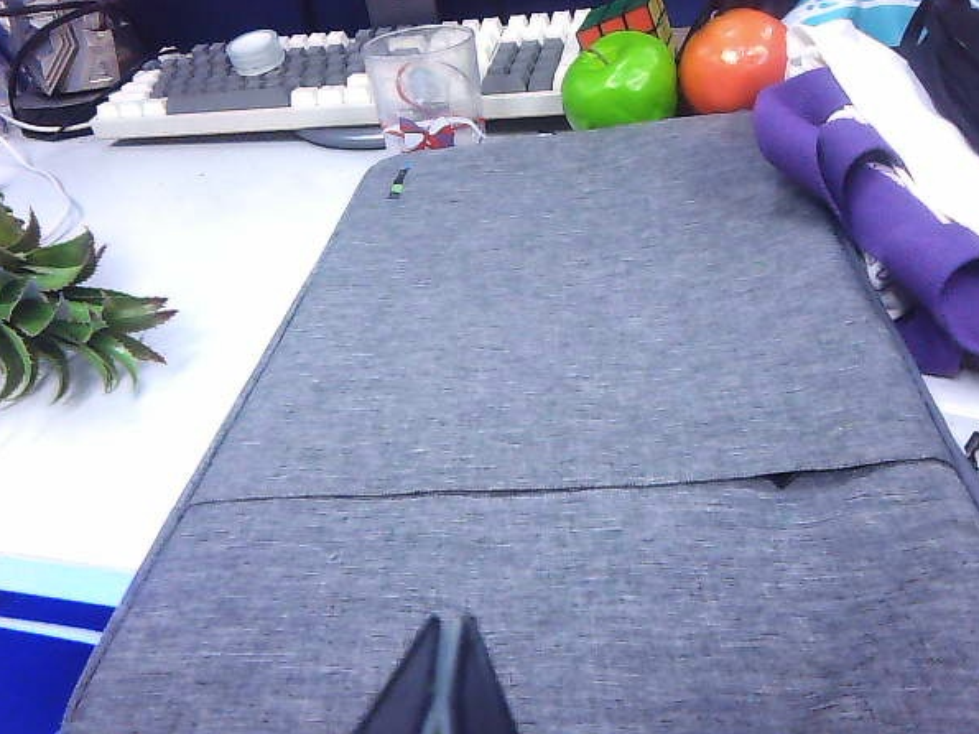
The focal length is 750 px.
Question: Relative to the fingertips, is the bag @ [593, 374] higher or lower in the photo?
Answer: In the photo, the bag @ [593, 374] appears higher than the fingertips.

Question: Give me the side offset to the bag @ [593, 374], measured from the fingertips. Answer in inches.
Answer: It comes to 1.4 inches right.

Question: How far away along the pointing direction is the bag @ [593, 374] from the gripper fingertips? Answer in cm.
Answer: Around 20.4 centimeters forward.

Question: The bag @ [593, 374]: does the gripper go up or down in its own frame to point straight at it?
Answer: It's down.

